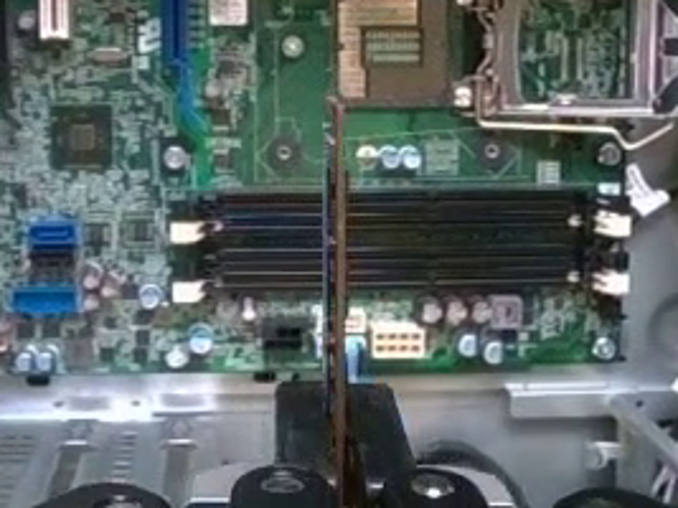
Checking: how far is point column 483, row 458 from my camera right now?
=> Approx. 40.0 cm
the depth at point column 565, row 247?
=> Approx. 37.1 cm
Find the depth of point column 435, row 151.
=> Approx. 36.5 cm
Report the depth value at point column 125, row 372.
=> Approx. 37.0 cm
What distance is point column 633, row 257 from the camera at?
=> Approx. 39.1 cm
camera to point column 374, row 133 distance pls
=> Approx. 36.1 cm
What's the camera's distance to point column 587, row 420?
=> Approx. 40.6 cm
Find the real distance, not the image one, between point column 587, row 420 and point column 374, row 133.
=> Approx. 14.3 cm
